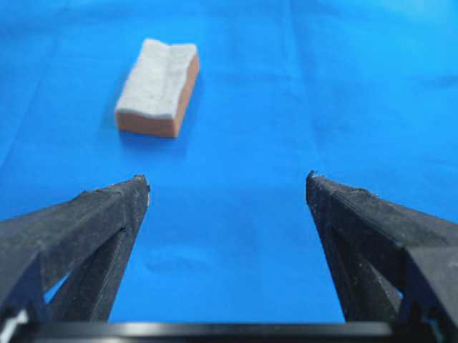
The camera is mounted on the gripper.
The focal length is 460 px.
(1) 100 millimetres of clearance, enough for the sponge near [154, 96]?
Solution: yes
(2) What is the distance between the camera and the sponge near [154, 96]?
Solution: The sponge near [154, 96] sits about 0.410 metres away.
